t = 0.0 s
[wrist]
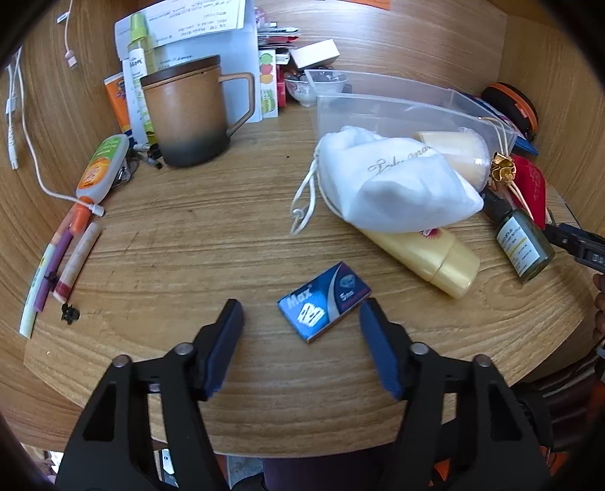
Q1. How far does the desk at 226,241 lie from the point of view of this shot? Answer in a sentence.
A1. That's 15.9 cm.

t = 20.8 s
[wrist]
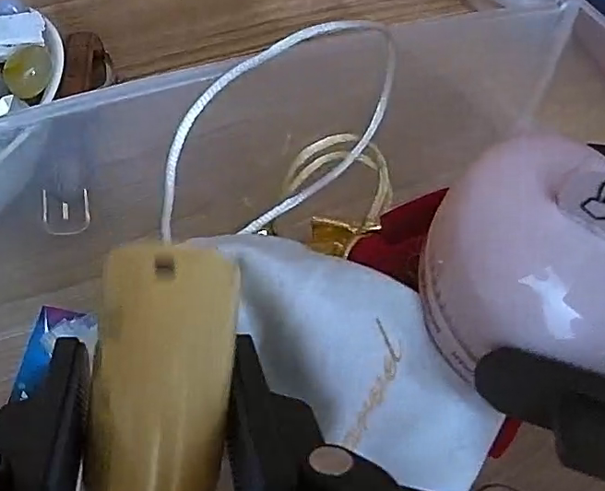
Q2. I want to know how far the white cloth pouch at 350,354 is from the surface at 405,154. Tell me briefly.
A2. approx 10.1 cm

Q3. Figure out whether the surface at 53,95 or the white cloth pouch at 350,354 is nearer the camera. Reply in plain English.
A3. The white cloth pouch at 350,354, by the look of it.

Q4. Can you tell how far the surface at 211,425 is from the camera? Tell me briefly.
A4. About 9.2 cm.

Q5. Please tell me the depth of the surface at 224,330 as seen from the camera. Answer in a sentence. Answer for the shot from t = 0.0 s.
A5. I'd estimate 9.0 cm.

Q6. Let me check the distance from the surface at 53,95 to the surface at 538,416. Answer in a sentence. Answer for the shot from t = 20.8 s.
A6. I get 15.4 cm.

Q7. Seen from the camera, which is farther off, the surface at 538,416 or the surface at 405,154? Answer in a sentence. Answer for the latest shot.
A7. My answer is the surface at 405,154.

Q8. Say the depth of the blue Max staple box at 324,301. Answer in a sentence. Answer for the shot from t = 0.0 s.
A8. I'd estimate 12.3 cm.

